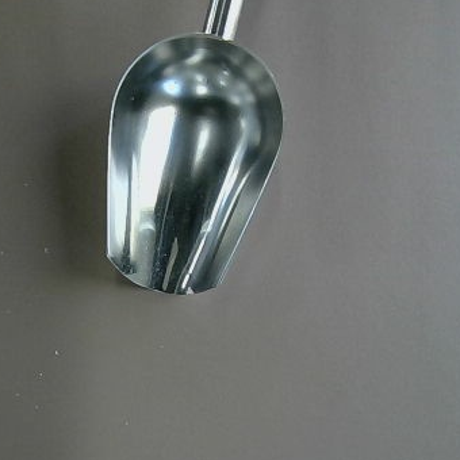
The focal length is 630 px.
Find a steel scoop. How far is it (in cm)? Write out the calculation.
Pixel: (198, 114)
Edge pixels: (112, 124), (282, 128)
Apparent span = sqrt((282 - 112)^2 + (128 - 124)^2) = 170 px
Real span ≈ 9.5 cm
Distance = focal length * real span / apparent span = 630 * 9.5 / 170 = 35.2 cm
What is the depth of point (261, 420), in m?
0.382
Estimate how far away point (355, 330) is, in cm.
38.3
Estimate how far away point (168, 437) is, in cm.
38.2
